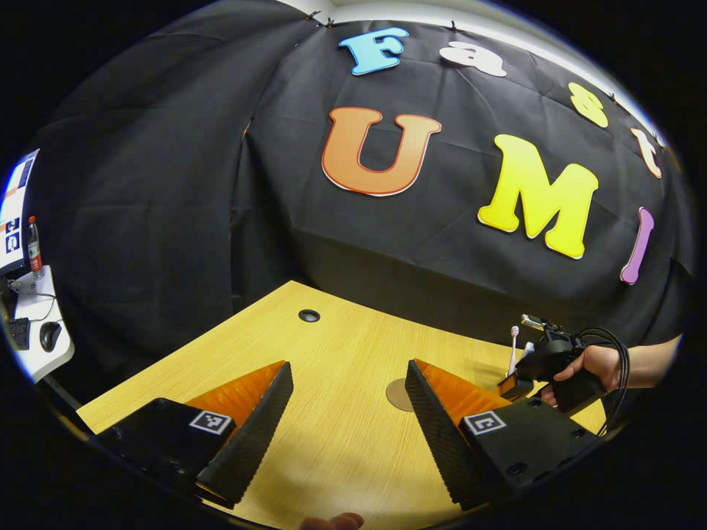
What's the depth of point x=225, y=300 in this frame? In centimetres, please. around 75.6cm
depth of point x=172, y=271
In centimetres, please. around 56.8cm
How much distance lies between point x=504, y=178 and point x=373, y=258, point to point? In centimetres, please. around 42.6cm
